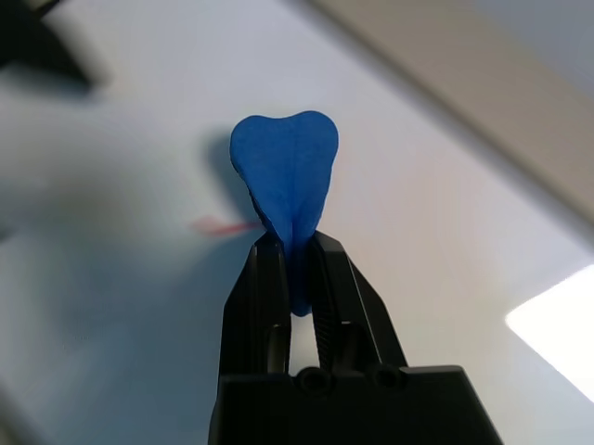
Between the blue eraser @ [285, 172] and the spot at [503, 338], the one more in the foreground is the blue eraser @ [285, 172].
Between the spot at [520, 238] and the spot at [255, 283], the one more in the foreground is the spot at [255, 283].
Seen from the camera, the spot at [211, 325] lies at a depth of 15.9 cm.
